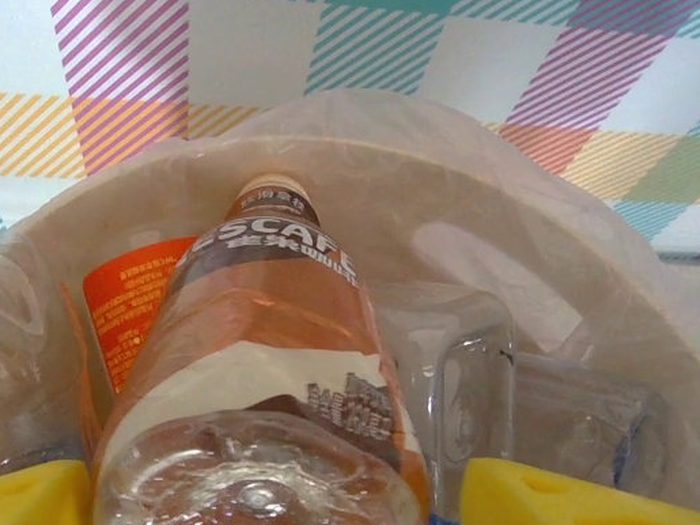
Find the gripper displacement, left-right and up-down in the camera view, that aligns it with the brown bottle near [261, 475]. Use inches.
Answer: 0.1 inches to the left, then 0.4 inches up
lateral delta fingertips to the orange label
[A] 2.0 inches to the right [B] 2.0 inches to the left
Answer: [B] 2.0 inches to the left
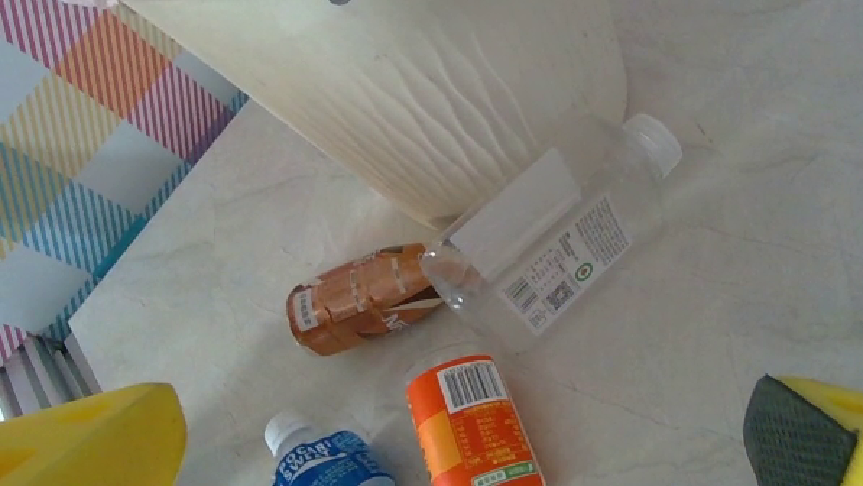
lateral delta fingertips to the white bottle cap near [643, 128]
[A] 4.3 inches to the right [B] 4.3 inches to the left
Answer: [A] 4.3 inches to the right
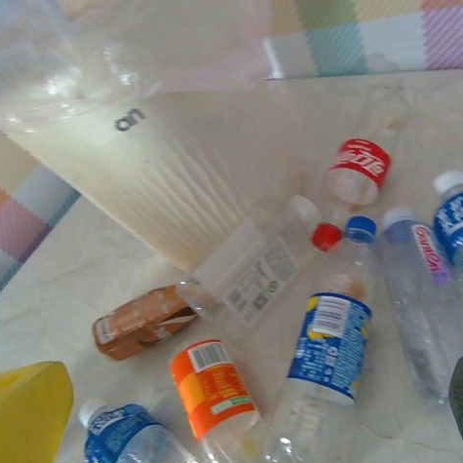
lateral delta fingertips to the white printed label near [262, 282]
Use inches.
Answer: 0.2 inches to the right
